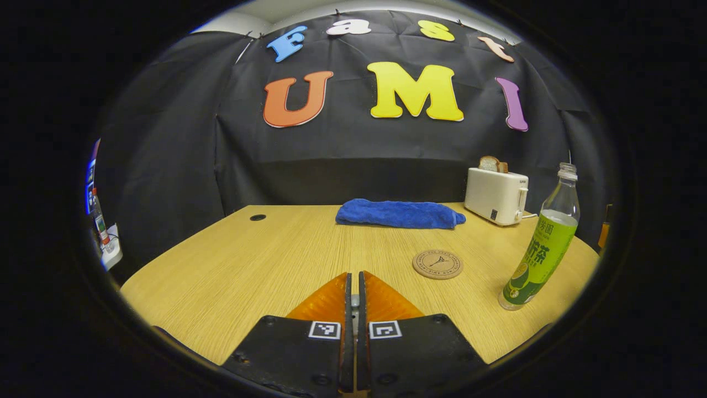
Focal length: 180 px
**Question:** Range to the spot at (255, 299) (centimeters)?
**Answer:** 17

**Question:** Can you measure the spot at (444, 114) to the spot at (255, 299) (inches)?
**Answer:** 28

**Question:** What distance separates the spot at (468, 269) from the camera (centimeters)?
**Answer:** 22

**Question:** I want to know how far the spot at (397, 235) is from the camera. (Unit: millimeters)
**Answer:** 363

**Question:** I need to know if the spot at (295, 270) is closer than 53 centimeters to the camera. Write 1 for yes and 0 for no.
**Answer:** 1

